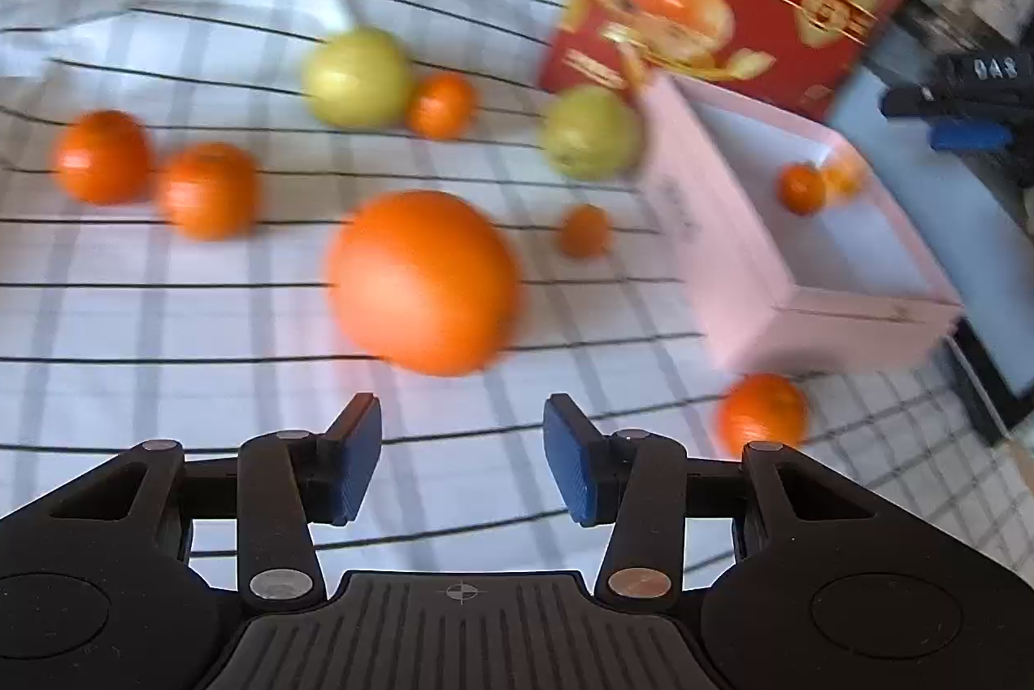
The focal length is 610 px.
Of the two, the orange located at (423, 279) and the pink box, which is closest to the camera?
=> orange
How about the orange located at (423, 279), does it exceed 20 centimeters across?
=> Nope.
Using depth, how far is the orange located at (423, 279) from the pink box located at (821, 298) in centimeters? Leave out the unit.
=> 19.4
